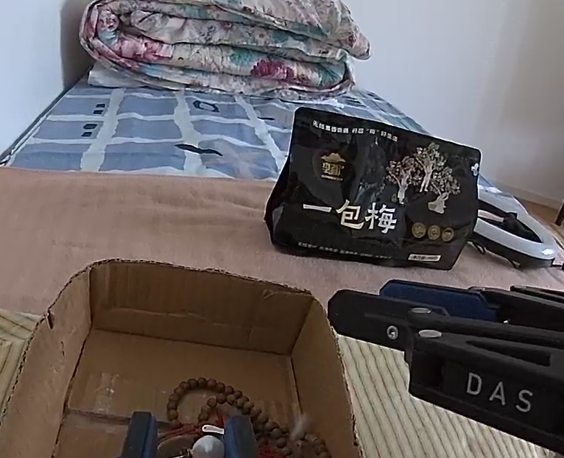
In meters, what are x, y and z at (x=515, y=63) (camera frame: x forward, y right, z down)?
(1.795, 1.094, -0.788)

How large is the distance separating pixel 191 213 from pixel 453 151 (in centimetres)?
31.2

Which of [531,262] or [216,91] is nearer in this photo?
[531,262]

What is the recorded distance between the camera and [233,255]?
455 millimetres

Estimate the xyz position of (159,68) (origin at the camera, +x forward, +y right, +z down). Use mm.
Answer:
(1073, -287, -413)

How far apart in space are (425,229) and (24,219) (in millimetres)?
441

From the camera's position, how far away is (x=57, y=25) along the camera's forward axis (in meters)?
0.910

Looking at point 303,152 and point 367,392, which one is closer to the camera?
point 367,392

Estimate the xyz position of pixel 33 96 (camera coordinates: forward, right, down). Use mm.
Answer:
(789, -475, -288)

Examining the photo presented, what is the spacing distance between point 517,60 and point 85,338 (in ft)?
7.002

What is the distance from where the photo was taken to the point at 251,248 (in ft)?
1.557

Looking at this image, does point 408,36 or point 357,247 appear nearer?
point 357,247

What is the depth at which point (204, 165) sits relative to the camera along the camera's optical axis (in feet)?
2.209

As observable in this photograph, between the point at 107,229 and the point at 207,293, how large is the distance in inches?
7.72

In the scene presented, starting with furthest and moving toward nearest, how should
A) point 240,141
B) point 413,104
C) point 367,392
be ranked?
point 413,104 → point 240,141 → point 367,392

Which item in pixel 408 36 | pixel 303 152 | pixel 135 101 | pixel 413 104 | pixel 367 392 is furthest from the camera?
pixel 413 104

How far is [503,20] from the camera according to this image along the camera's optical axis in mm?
1687

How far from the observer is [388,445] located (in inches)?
11.38

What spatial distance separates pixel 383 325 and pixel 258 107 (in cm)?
96.8

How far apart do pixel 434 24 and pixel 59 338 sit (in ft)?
6.064

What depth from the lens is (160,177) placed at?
577 mm

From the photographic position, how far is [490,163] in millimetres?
2042

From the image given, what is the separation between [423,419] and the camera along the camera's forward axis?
1.041 feet
